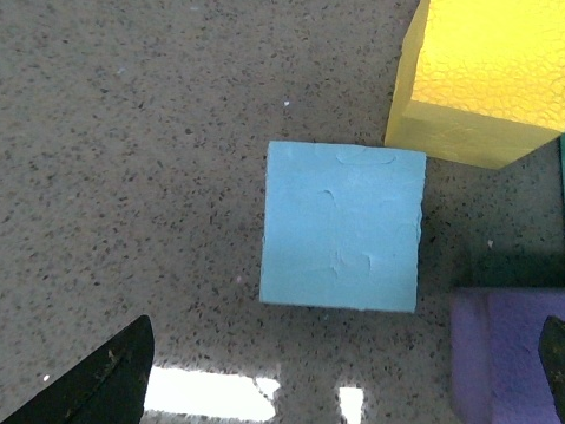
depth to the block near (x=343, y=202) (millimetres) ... 163
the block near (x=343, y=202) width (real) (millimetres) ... 54
